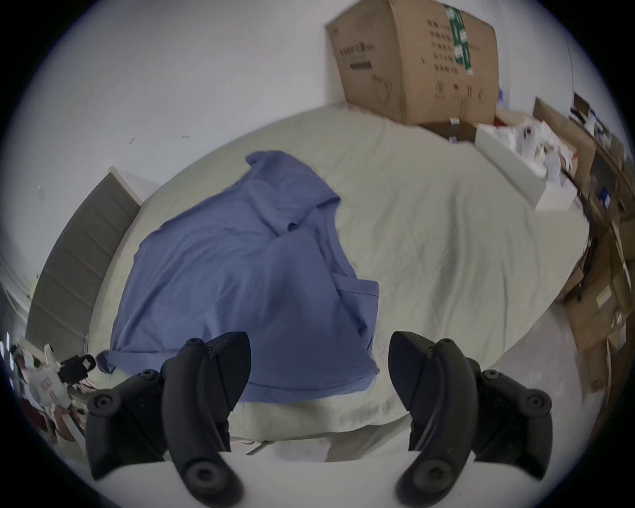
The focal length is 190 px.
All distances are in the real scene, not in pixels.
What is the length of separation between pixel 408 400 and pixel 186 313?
0.339m

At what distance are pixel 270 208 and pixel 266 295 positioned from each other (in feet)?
0.607

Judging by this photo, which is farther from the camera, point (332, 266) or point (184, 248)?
point (184, 248)

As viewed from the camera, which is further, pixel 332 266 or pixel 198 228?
pixel 198 228

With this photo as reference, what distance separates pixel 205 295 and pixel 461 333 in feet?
1.217

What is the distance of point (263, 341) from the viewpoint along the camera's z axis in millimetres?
206

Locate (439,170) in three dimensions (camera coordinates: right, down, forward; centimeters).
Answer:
(25.5, -17.6, 31.4)

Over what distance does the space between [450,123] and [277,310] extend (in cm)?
79.1

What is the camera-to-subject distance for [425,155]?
354 mm

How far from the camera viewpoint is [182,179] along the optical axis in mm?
746

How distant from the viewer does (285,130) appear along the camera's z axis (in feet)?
2.183

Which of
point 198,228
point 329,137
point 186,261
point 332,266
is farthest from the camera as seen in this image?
point 329,137

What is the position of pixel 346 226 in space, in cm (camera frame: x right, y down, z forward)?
(4.4, -4.3, 28.5)

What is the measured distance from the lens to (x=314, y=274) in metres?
0.240

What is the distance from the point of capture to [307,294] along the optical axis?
22.6 centimetres

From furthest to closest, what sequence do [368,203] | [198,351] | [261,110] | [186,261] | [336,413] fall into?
[261,110] > [186,261] > [368,203] > [336,413] > [198,351]

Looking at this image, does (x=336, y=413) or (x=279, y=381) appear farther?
(x=279, y=381)

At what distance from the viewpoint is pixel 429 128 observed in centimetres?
44.0

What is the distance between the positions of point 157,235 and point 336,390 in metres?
0.657

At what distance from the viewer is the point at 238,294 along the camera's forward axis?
0.854 feet

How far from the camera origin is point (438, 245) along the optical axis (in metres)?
0.228

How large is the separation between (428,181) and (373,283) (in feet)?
0.790

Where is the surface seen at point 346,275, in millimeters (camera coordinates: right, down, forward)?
(37, 28, 239)
